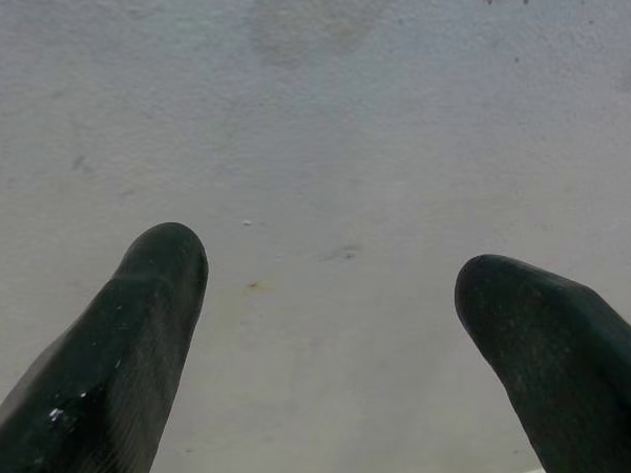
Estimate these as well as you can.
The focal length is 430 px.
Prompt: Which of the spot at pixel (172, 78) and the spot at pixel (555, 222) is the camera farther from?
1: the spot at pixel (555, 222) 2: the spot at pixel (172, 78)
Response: 1

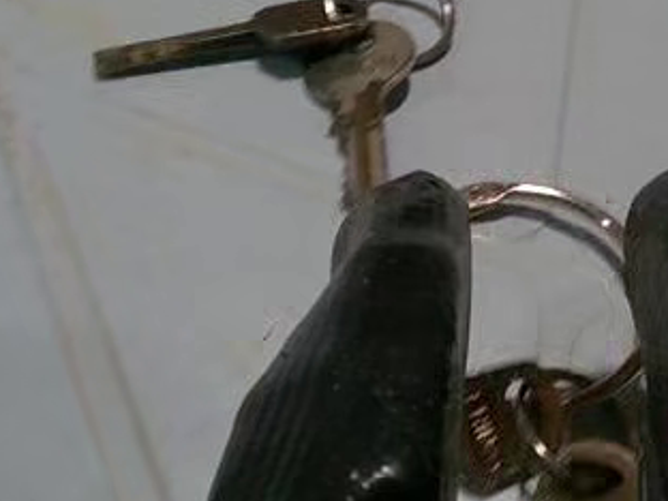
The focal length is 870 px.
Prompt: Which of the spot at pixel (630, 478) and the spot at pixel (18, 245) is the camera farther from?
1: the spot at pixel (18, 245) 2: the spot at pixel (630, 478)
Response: 1

